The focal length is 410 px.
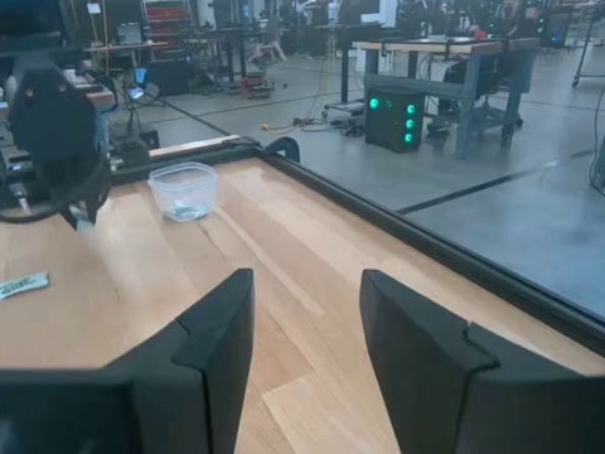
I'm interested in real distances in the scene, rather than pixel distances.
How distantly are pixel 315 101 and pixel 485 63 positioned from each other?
1806 millimetres

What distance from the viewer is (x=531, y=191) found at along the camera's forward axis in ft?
8.82

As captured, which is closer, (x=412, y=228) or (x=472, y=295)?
(x=472, y=295)

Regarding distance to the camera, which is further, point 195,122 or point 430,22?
point 195,122

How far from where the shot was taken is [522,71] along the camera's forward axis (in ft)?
11.20

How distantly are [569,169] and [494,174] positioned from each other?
1.720 ft

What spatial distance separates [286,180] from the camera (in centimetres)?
68.8

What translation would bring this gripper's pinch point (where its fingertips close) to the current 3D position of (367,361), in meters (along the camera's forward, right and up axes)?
(0.213, 0.049, -0.086)

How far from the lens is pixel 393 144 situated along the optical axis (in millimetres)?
3495

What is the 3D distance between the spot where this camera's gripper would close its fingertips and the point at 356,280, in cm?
31.8

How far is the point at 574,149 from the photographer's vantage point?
3.35 metres

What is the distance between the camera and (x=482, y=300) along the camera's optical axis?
390mm

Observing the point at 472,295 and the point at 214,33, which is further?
the point at 214,33

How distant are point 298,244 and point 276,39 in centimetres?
476.6

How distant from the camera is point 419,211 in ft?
8.14

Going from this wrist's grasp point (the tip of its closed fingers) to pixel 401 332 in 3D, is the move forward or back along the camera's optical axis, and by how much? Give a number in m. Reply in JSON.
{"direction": "back", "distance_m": 0.029}

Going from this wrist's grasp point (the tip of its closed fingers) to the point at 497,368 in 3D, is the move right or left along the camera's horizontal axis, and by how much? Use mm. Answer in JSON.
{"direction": "right", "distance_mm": 26}

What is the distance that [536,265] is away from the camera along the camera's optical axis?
193.8cm

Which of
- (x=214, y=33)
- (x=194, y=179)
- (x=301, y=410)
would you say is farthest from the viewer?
(x=214, y=33)

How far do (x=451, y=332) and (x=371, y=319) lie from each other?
27 mm

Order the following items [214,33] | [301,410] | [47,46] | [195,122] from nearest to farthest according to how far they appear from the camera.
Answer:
[301,410]
[47,46]
[195,122]
[214,33]

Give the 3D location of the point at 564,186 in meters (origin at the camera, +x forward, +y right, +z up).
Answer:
(2.730, 1.658, 0.262)

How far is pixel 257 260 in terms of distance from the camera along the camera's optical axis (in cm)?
46.0

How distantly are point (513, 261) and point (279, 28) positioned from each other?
384.3 cm

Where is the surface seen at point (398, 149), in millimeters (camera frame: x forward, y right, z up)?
(3495, 798, 651)

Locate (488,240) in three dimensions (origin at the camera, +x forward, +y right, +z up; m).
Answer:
(2.156, 0.938, -0.067)
